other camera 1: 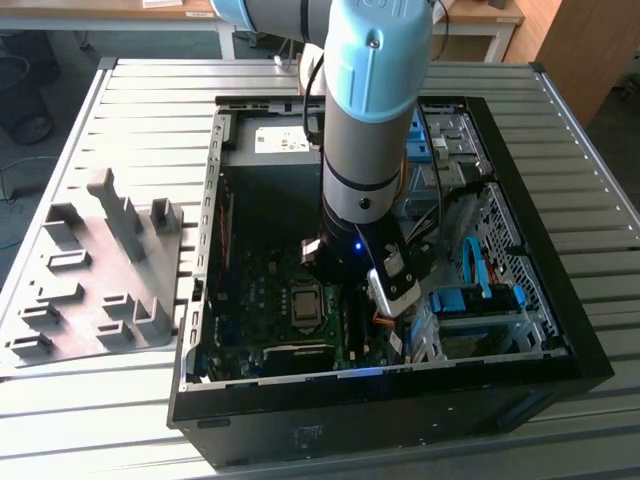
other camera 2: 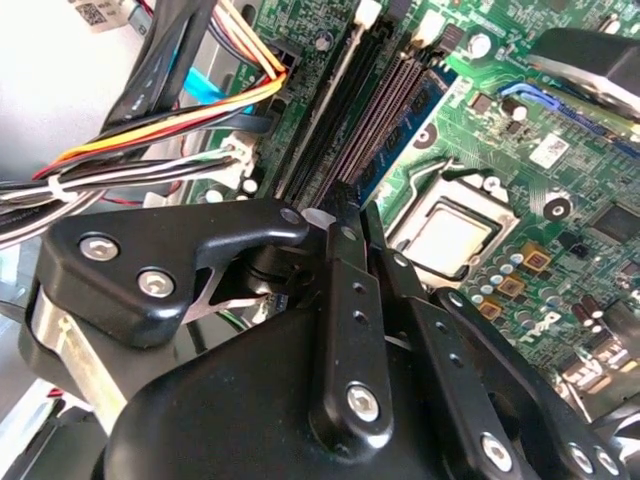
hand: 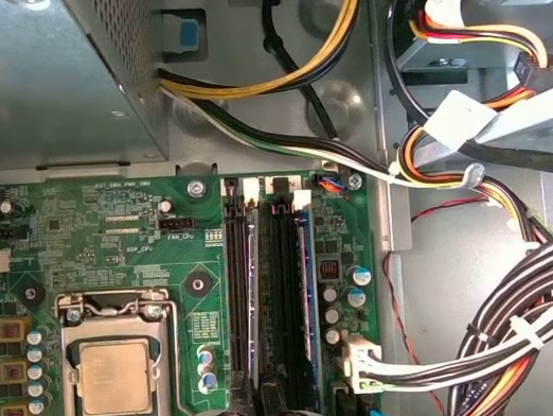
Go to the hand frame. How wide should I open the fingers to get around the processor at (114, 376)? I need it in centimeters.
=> Around 3.2cm, I'd say.
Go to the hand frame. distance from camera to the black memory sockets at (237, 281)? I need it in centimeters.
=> That's 18.5cm.
